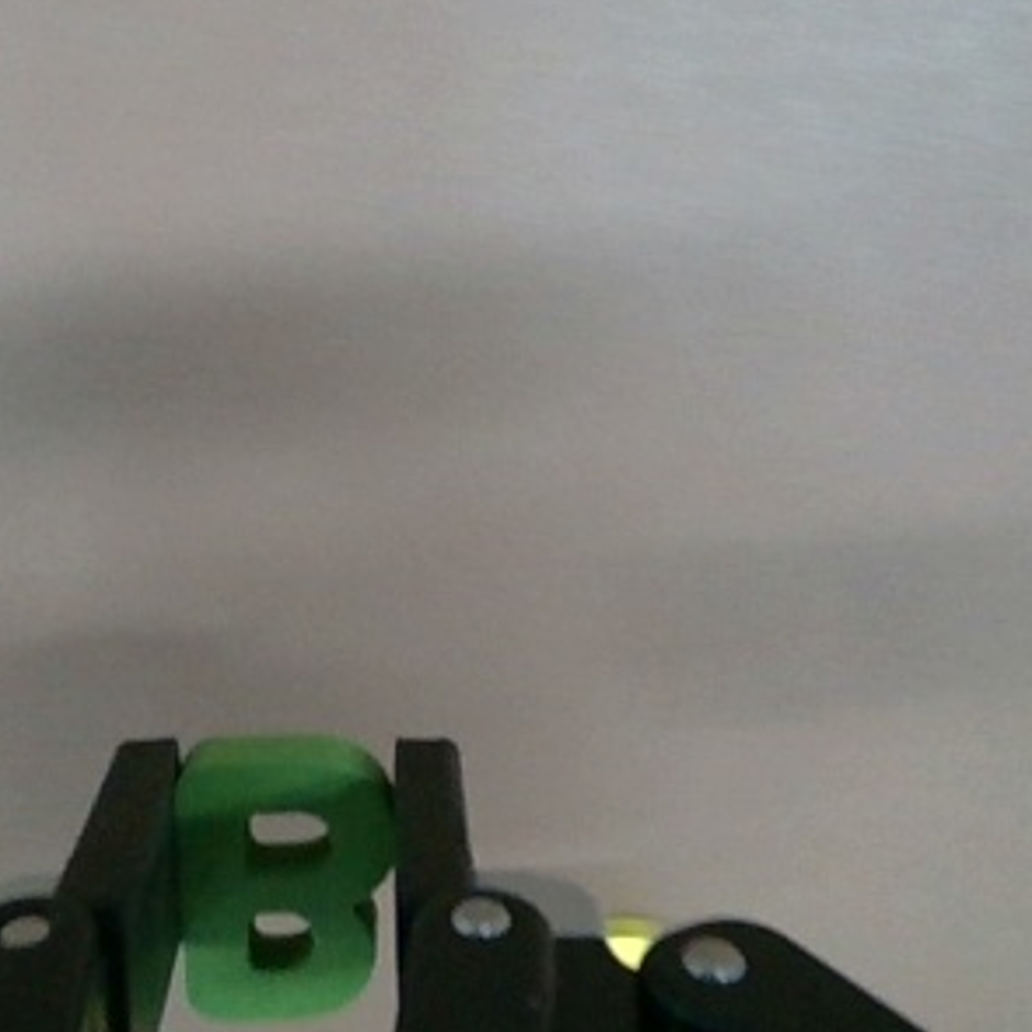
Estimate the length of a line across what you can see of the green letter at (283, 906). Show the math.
Physical size ≈ 3.3 cm
Edges: (283, 739), (283, 1016)
Apparent size = 1016 − 739 = 277 px
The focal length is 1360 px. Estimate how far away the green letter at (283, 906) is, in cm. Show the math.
Distance = focal length × physical size ÷ apparent size = 1360 × 3.3 ÷ 277 = 16.2 cm
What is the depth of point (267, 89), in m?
0.236
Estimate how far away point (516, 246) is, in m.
0.234
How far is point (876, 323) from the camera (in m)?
0.229
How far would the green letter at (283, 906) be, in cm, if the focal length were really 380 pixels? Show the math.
Distance = focal length × physical size ÷ apparent size = 380 × 3.3 ÷ 277 = 4.5 cm
